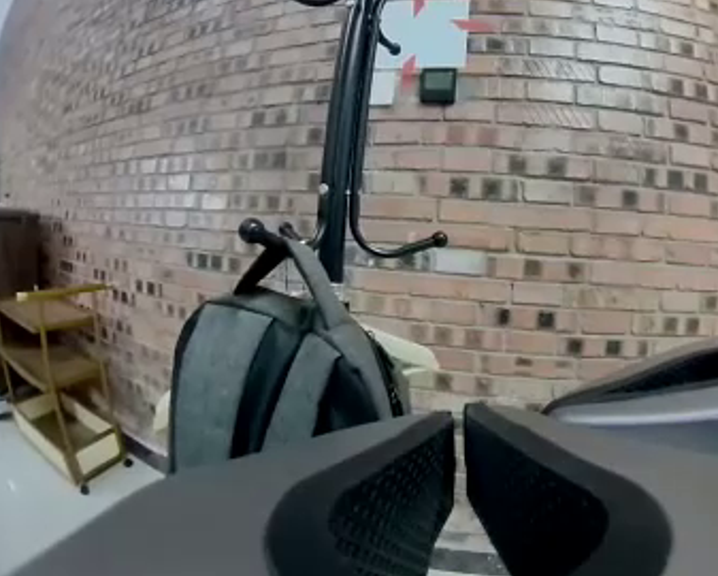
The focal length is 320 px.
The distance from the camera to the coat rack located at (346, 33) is 13 inches.
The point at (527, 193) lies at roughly 24 inches from the camera.
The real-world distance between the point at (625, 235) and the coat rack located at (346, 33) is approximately 26 inches.
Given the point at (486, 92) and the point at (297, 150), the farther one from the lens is the point at (297, 150).
